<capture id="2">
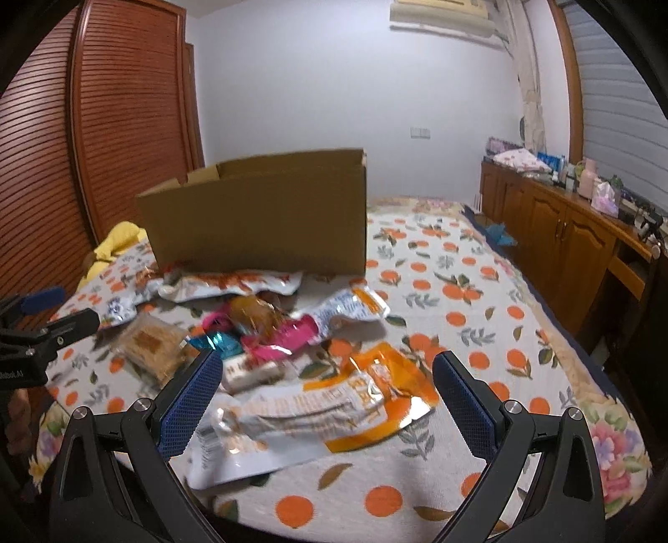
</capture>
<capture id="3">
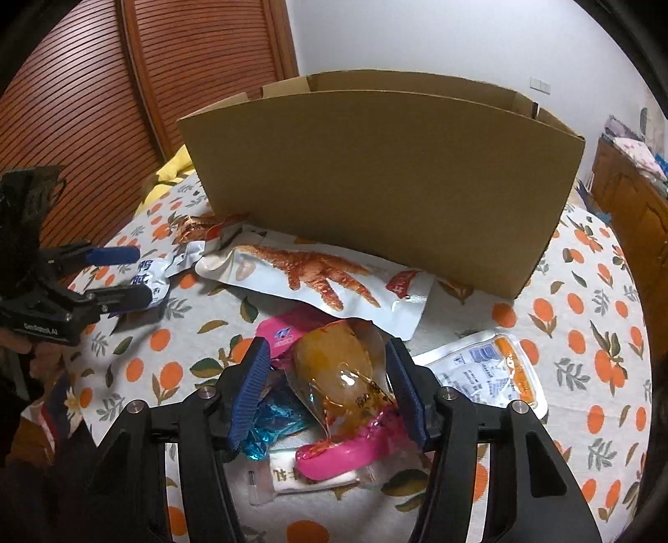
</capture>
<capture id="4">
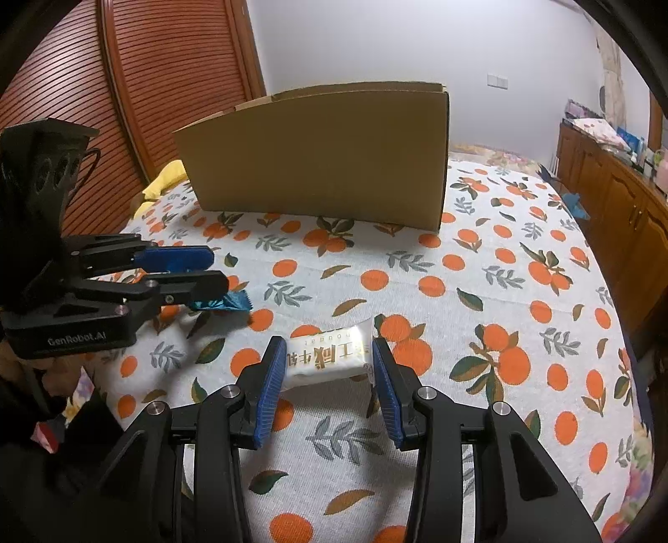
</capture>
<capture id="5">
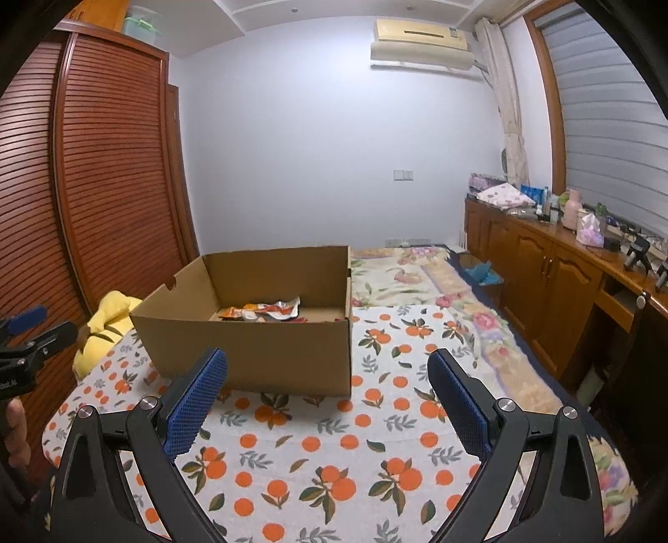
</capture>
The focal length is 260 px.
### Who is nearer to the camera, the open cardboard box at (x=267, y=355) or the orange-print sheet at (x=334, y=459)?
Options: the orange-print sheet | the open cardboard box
the orange-print sheet

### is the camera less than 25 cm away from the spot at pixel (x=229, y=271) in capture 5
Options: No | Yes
No

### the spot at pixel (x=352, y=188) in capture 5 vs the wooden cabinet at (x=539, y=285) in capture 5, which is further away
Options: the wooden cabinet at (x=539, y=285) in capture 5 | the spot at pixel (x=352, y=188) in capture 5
the spot at pixel (x=352, y=188) in capture 5

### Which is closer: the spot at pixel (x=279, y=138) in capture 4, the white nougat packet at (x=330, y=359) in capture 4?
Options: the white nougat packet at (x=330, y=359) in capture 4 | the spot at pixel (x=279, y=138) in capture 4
the white nougat packet at (x=330, y=359) in capture 4

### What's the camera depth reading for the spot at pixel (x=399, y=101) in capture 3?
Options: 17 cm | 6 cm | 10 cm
10 cm

